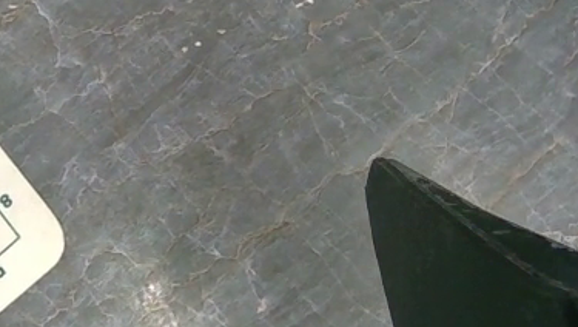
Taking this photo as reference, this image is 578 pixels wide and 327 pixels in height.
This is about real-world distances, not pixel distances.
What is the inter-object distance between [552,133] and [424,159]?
0.061 meters

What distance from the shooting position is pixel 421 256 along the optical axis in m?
0.125

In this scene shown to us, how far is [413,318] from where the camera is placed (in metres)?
0.130

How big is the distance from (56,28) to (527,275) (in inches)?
11.71

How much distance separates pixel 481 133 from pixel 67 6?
21.8cm

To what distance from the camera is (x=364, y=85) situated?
337 millimetres

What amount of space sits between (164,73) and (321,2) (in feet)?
0.287

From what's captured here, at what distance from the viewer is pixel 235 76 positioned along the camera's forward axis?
334mm

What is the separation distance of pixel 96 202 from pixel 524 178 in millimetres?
205

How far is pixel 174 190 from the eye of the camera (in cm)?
32.8

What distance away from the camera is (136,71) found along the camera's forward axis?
333 mm

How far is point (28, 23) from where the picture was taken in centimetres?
33.2

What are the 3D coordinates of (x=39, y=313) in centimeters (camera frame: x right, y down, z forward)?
(-12.3, 7.4, 32.0)

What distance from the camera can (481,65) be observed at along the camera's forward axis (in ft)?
1.114

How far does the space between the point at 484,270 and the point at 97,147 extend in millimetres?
260

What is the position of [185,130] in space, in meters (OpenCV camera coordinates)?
(-0.052, -0.017, 0.331)

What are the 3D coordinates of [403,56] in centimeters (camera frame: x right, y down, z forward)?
(5.5, -5.3, 33.9)

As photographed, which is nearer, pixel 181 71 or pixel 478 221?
pixel 478 221

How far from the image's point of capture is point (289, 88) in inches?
13.18

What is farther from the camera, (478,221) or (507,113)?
(507,113)

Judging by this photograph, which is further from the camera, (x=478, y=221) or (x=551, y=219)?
(x=551, y=219)
